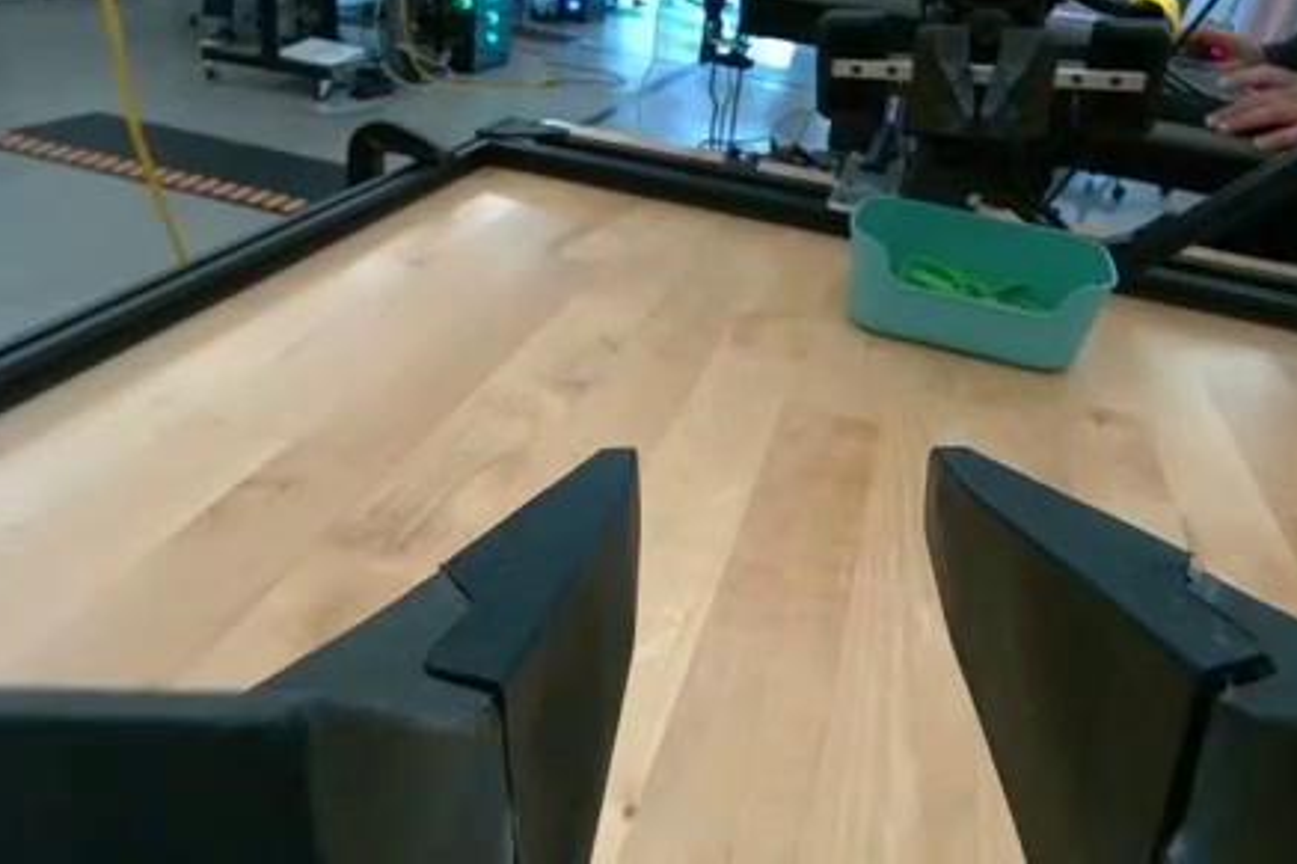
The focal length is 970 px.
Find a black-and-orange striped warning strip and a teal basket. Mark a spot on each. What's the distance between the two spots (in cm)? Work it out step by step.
Black-and-orange striped warning strip: pixel (235, 194), depth ≈ 314.0 cm
Teal basket: pixel (1049, 268), depth ≈ 61.6 cm
Gap in the image plane ≈ 178.8 cm
Depth gap = 314.0 - 61.6 = 252.4 cm
Distance = √(gap in the image plane² + depth gap²) = √(178.8² + 252.4²) = 309.3 cm
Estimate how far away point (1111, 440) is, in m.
0.494
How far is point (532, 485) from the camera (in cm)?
39.3
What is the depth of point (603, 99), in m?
4.757
